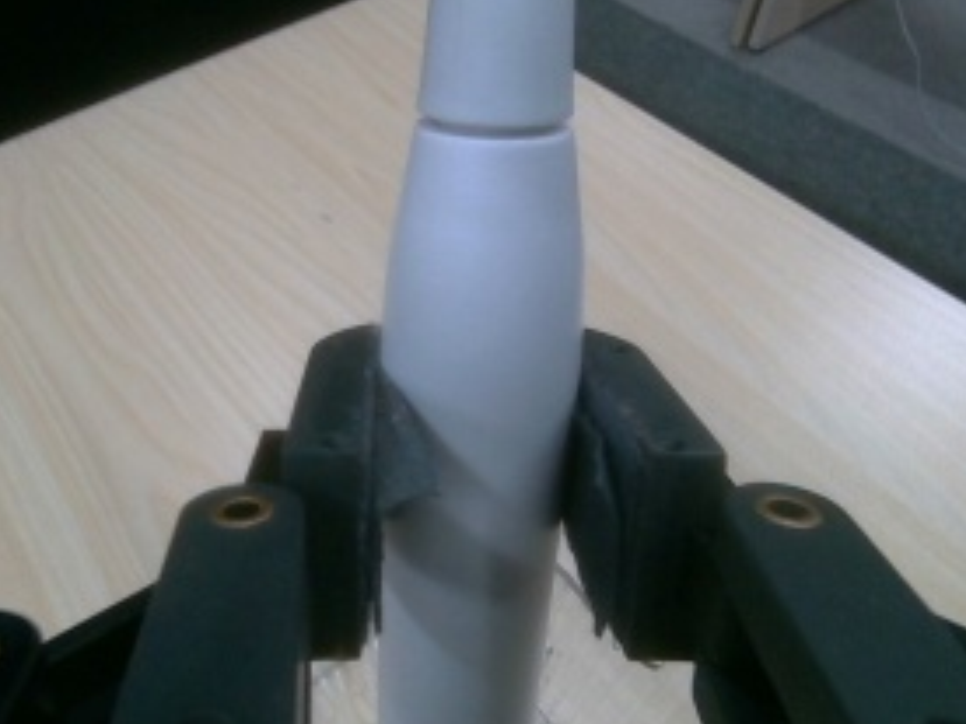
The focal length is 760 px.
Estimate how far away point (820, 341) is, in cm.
35.0
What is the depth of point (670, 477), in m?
0.07
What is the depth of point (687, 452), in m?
0.07
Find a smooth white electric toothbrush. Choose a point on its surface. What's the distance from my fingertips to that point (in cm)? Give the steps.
Where the fingertips would meet: pixel (457, 379), depth ≈ 11.2 cm
Smooth white electric toothbrush: pixel (484, 302), depth ≈ 8.3 cm
Forward = object depth − fingertip depth = 8.3 − 11.2 = -2.9 cm
Right of the fingertips ≈ 0.1 cm
Down from the fingertips ≈ -1.0 cm
Total distance = √(forward² + right² + down²) = √((-2.9)² + 0.1² + (-1.0)²) = 3.1 cm
